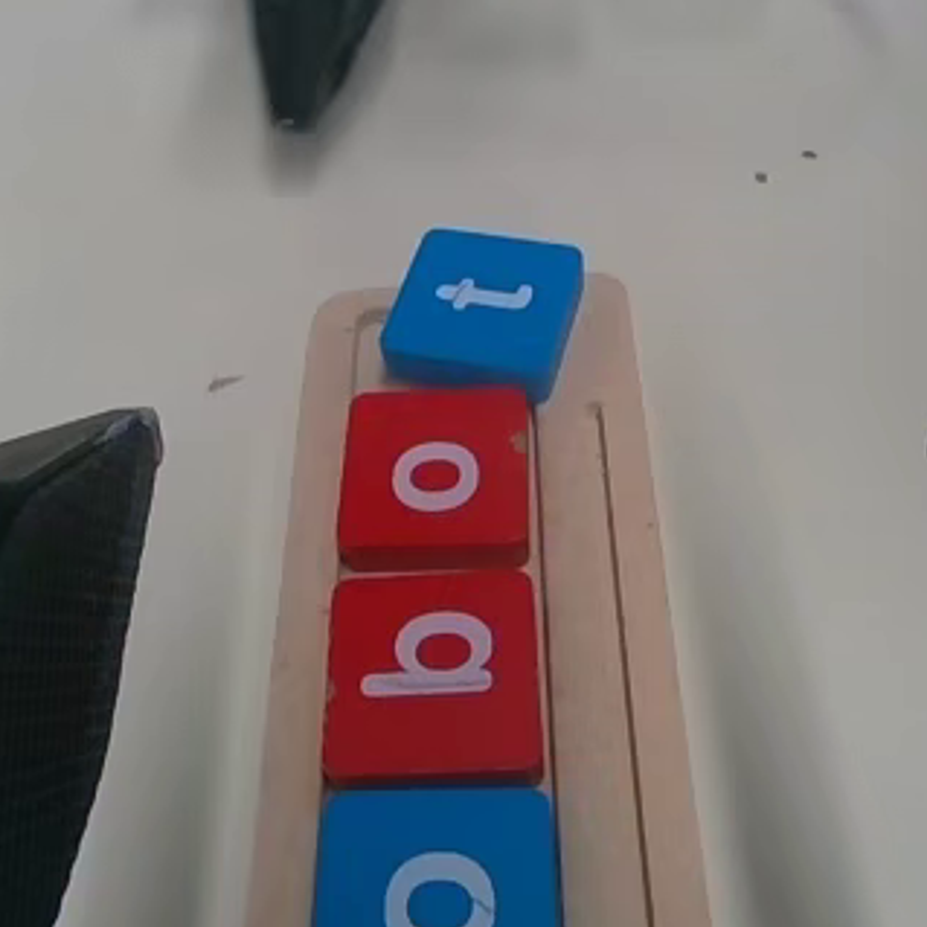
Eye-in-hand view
Q: To grasp the red block @ (434, 655), what opening width is needed, in cm? Number only.
A: 2.7
Q: What is the Euclidean distance between the wooden tray @ (634, 887) and the red block @ (434, 655), in cm? Number only.
A: 3.7
Q: Estimate the camera's range to the red block @ (434, 655). Use cm. Number only.
A: 14.9
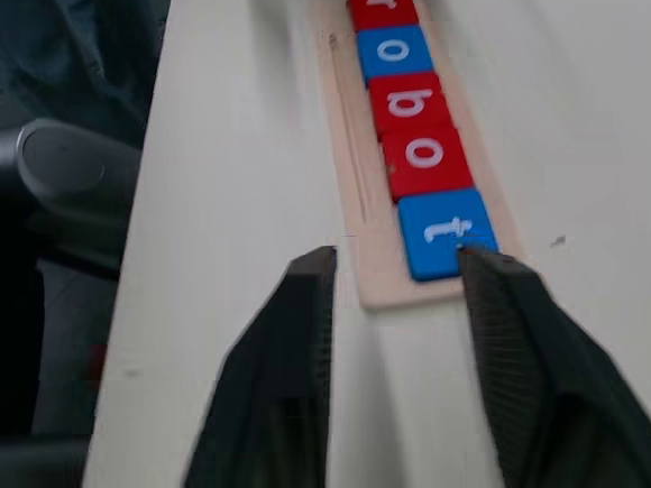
Q: To grasp the red tile @ (424, 157), what opening width is needed, in cm? Number only.
A: 2.9
Q: What is the Euclidean distance between the red tile @ (424, 157) and the red block @ (383, 6), in cm? Number only.
A: 9.5
Q: Estimate the camera's range to the red block @ (383, 6). Use cm. Number only.
A: 21.2
